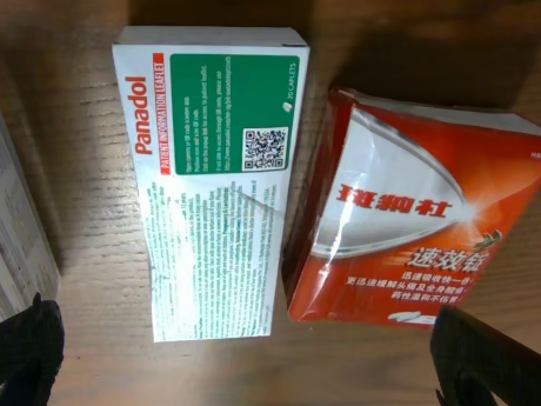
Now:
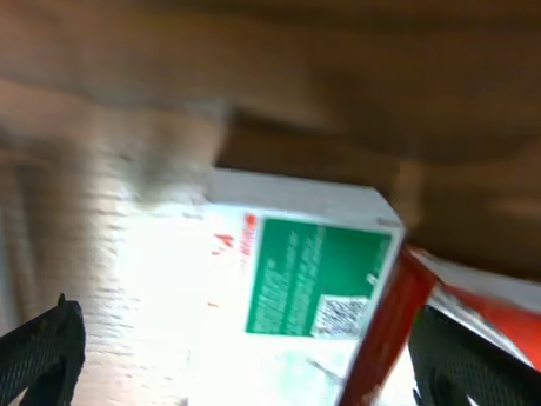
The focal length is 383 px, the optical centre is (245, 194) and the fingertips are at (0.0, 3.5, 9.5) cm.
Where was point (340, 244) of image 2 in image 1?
[249, 73]
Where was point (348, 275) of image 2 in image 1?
[264, 106]
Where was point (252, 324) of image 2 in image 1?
[183, 166]
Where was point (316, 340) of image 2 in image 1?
[246, 174]
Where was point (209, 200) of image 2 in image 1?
[116, 44]
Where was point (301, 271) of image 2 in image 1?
[218, 105]
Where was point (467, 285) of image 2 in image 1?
[385, 106]
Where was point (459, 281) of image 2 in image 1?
[378, 105]
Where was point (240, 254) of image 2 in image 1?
[155, 95]
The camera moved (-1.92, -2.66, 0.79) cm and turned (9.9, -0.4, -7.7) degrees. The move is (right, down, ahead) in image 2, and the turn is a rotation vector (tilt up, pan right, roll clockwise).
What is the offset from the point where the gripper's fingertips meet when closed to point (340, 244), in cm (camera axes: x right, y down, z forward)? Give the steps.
In image 1: (249, 73)
Lens distortion: small
Corrected for the turn = (249, 73) rotated by (-9.9, 0.4, 7.7) degrees = (263, 144)
Parallax in y = 144 - 244 = -100 px
Pixels from centre = 144 - 194 = -50 px
Depth = (focal length × move down - pixels from centre × move ahead) / parallax = (383 × (-2.66) - (-50) × 0.79) / (-100) = (-1018.78 - (-39.5)) / (-100) = -979.28 / (-100) = 9.8 cm
Right of the camera = (x - centre x) × depth / focal length = (340 - 245) × 9.8 / 383 = 2.4 cm
Down from the camera = (y - centre y) × depth / focal length = (244 - 194) × 9.8 / 383 = 1.3 cm
From the fingertips = (right, down, depth) - fingertips = (2.4, 1.3, 9.8) - (0.0, 3.5, 9.5) = (2.4, -2.2, 0.3) cm
Would the fingertips close on that exact spot? no
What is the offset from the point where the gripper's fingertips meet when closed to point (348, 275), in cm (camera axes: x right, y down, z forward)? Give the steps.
In image 1: (264, 106)
Lens distortion: small
Corrected for the turn = (264, 106) rotated by (-9.9, 0.4, 7.7) degrees = (273, 177)
Parallax in y = 177 - 275 = -98 px
Pixels from centre = 177 - 194 = -17 px
Depth = (focal length × move down - pixels from centre × move ahead) / parallax = (383 × (-2.66) - (-17) × 0.79) / (-98) = (-1018.78 - (-13.43)) / (-98) = -1005.35 / (-98) = 10.3 cm
Right of the camera = (x - centre x) × depth / focal length = (348 - 245) × 10.3 / 383 = 2.8 cm
Down from the camera = (y - centre y) × depth / focal length = (275 - 194) × 10.3 / 383 = 2.2 cm
From the fingertips = (right, down, depth) - fingertips = (2.8, 2.2, 10.3) - (0.0, 3.5, 9.5) = (2.8, -1.3, 0.8) cm
Would the fingertips close on that exact spot? maybe
